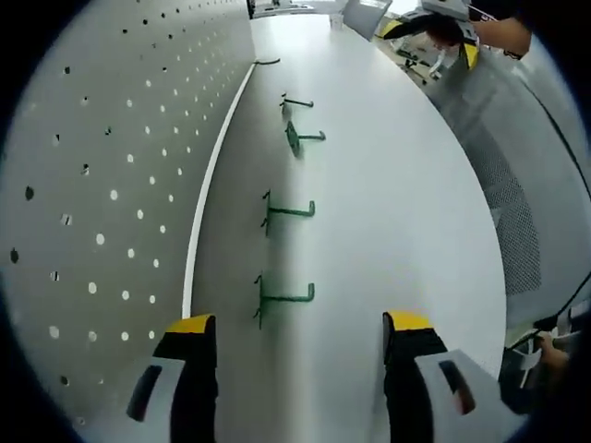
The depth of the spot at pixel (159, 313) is 104 mm.
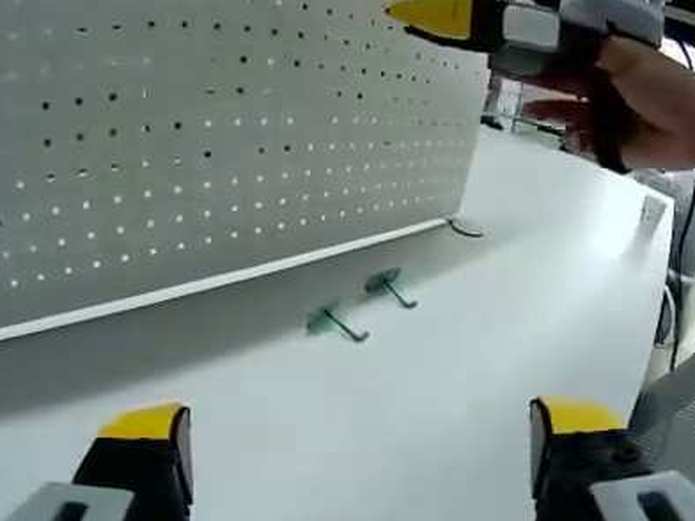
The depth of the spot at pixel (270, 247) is 368 mm.
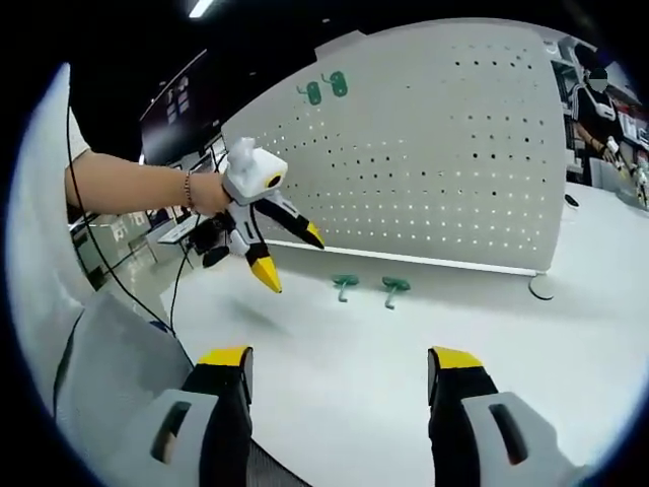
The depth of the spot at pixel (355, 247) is 425 mm.
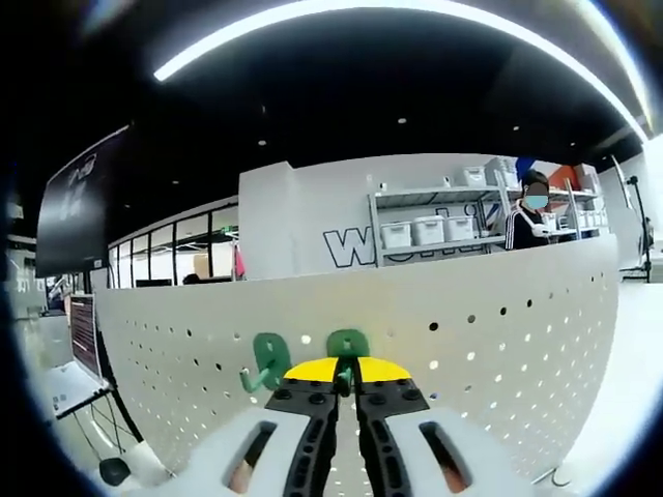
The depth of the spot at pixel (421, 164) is 2598 mm.
